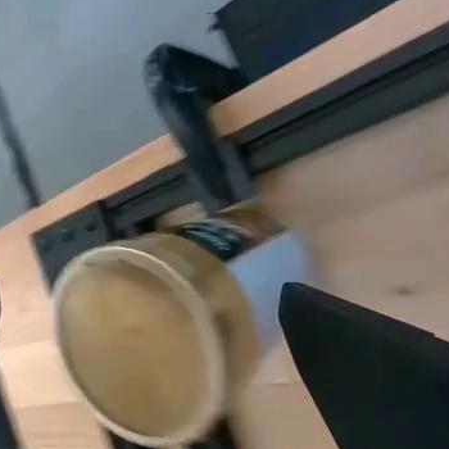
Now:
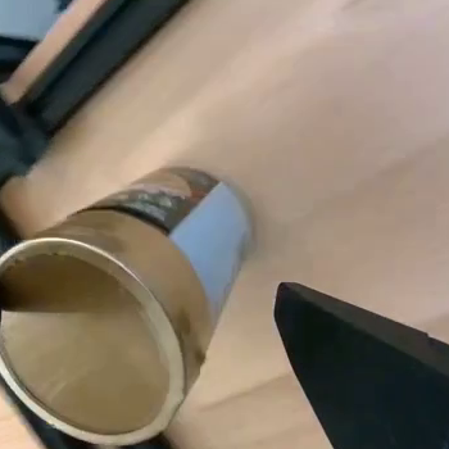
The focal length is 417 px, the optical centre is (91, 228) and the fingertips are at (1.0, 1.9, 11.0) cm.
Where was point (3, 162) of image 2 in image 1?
[188, 190]
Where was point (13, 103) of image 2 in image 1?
[224, 135]
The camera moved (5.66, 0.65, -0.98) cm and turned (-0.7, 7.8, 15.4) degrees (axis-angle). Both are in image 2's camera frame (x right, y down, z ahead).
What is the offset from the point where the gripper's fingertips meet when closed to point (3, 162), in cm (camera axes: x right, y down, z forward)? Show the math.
In image 1: (188, 190)
Lens distortion: small
With the camera's turn undone = (188, 190) rotated by (0.7, -7.8, -15.4) degrees = (117, 169)
Parallax in x = 117 − 3 = 114 px
Pixels from centre = 117 − 91 = 26 px
Depth = (focal length × move right − pixels from centre × move ahead) / parallax = (417 × 5.66 − 26 × (-0.98)) / 114 = (2360.22 − (-25.48)) / 114 = 2385.7 / 114 = 20.9 cm
Right of the camera = (x − centre x) × depth / focal length = (3 − 91) × 20.9 / 417 = -4.4 cm
Down from the camera = (y − centre y) × depth / focal length = (162 − 228) × 20.9 / 417 = -3.3 cm
From the fingertips = (right, down, depth) − fingertips = (-4.4, -3.3, 20.9) − (1.0, 1.9, 11.0) = (-5.4, -5.2, 9.9) cm
Between the fingers? no
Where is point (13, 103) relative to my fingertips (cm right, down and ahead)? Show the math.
In image 1: (224, 135)
Lens distortion: small
With the camera's turn undone = (224, 135) rotated by (0.7, -7.8, -15.4) degrees = (136, 109)
Parallax in x = 136 − 13 = 123 px
Pixels from centre = 136 − 91 = 45 px
Depth = (focal length × move right − pixels from centre × move ahead) / parallax = (417 × 5.66 − 45 × (-0.98)) / 123 = (2360.22 − (-44.1)) / 123 = 2404.32 / 123 = 19.5 cm
Right of the camera = (x − centre x) × depth / focal length = (13 − 91) × 19.5 / 417 = -3.6 cm
Down from the camera = (y − centre y) × depth / focal length = (103 − 228) × 19.5 / 417 = -5.8 cm
From the fingertips = (right, down, depth) − fingertips = (-3.6, -5.8, 19.5) − (1.0, 1.9, 11.0) = (-4.6, -7.7, 8.5) cm
Between the fingers? no
